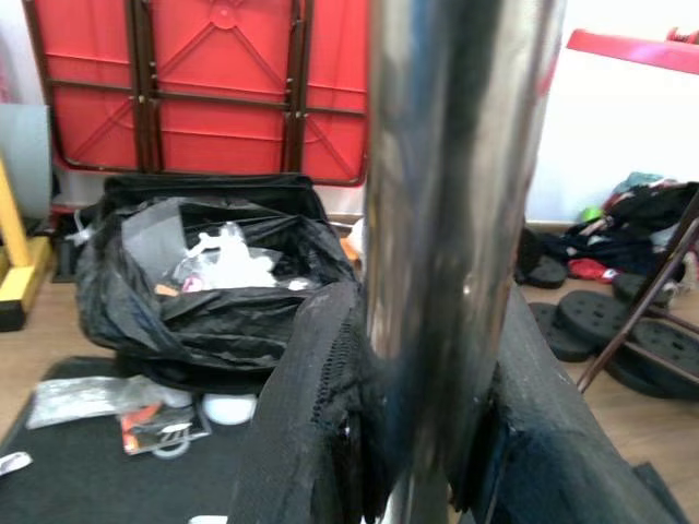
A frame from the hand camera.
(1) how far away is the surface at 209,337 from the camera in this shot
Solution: It's about 759 mm away.
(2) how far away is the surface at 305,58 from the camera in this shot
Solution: It's about 1112 mm away.
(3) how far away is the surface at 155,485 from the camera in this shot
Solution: It's about 694 mm away.
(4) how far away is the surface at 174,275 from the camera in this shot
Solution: It's about 902 mm away.
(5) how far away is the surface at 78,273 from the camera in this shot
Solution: It's about 746 mm away.
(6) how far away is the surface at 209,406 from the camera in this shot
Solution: It's about 800 mm away.
